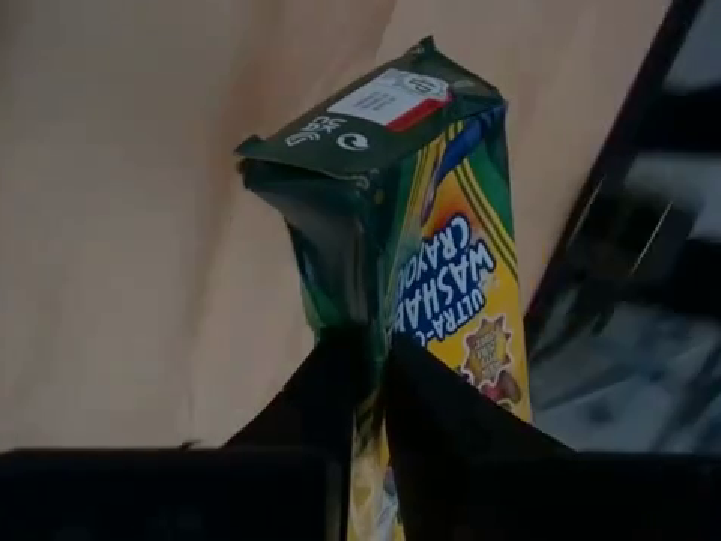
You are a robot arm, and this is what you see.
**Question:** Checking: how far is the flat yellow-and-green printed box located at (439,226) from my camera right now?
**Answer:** The flat yellow-and-green printed box located at (439,226) sits about 9.4 cm away.

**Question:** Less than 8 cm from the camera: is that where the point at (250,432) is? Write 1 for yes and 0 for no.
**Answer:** 1

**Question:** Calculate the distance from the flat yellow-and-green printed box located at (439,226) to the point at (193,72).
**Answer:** Approximately 14.8 cm.

